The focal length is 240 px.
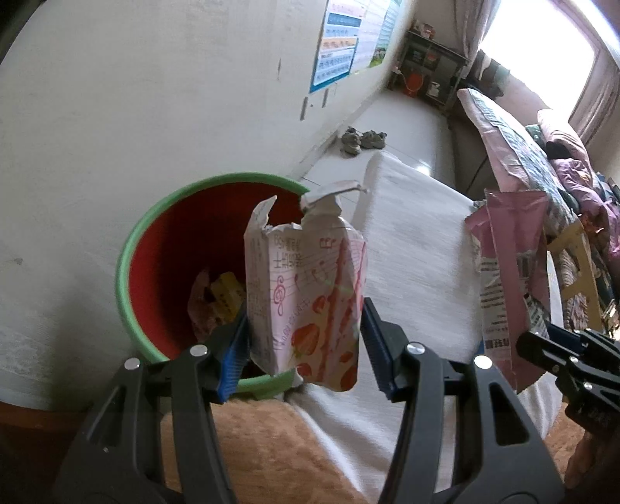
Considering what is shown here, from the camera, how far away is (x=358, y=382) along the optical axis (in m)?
0.198

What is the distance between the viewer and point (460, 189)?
1035 millimetres

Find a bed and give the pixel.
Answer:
(515, 147)

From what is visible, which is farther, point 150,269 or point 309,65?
point 309,65

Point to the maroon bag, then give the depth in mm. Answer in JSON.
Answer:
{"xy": [512, 279], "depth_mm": 113}

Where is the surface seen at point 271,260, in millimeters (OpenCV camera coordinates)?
(-14, 6, 89)

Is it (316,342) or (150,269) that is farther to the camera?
(150,269)

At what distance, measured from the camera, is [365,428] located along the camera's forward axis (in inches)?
6.70

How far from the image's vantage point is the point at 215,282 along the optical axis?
38.7 centimetres

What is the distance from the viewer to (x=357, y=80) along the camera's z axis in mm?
1016

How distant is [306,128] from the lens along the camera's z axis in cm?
78.0

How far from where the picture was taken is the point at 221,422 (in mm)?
115

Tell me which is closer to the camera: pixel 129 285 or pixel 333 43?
pixel 129 285

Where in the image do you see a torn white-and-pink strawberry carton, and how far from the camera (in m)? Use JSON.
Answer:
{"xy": [306, 295], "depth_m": 0.096}

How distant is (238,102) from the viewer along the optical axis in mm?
395

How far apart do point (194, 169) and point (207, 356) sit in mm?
406

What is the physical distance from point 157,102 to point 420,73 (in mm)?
2681

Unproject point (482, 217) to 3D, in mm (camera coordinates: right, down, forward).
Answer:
(128, -20, 140)

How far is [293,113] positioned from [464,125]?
1450 millimetres

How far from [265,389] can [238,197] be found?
0.231 metres
